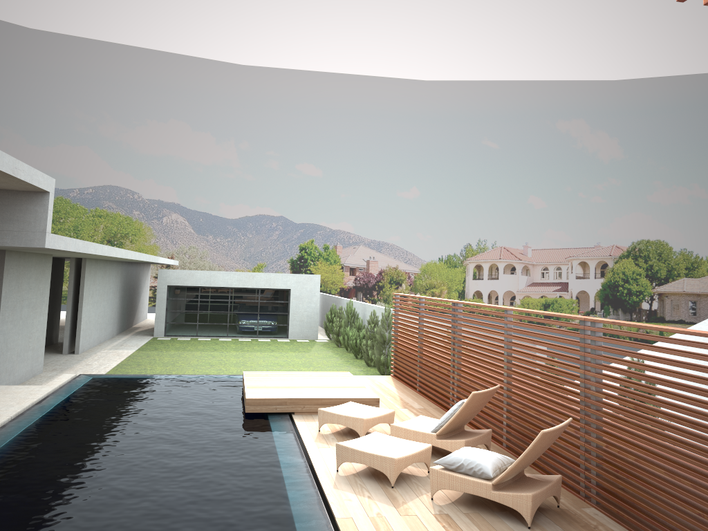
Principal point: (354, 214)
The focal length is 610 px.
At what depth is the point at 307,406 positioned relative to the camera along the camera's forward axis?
9047mm

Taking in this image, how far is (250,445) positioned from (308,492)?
5.72 feet

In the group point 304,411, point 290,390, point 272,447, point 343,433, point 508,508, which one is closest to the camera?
point 508,508

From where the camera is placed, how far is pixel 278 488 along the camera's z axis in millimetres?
5913

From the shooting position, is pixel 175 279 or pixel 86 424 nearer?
pixel 86 424

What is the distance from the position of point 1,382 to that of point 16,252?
105 inches

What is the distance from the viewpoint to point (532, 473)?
6647 mm

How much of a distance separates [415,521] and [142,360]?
48.5ft

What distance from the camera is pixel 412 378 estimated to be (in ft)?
37.6

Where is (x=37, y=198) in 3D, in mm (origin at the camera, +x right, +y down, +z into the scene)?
(-5199, -265, 10043)

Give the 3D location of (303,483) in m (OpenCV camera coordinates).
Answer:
(-0.51, 2.68, 6.07)

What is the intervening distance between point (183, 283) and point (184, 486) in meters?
20.4

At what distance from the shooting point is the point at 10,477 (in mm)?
5960

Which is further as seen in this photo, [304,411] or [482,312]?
[304,411]

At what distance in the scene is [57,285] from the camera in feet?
70.6

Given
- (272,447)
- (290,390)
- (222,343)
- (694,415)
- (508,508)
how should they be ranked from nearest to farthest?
(694,415) < (508,508) < (272,447) < (290,390) < (222,343)

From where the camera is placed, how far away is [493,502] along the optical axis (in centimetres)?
573

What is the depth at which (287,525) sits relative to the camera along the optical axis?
5.06m

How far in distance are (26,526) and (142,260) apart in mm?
16564

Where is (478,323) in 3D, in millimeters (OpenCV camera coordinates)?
(1740, 1520, 8520)

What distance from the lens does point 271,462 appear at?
6699 millimetres

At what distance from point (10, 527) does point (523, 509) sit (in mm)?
4157

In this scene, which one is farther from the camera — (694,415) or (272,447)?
(272,447)
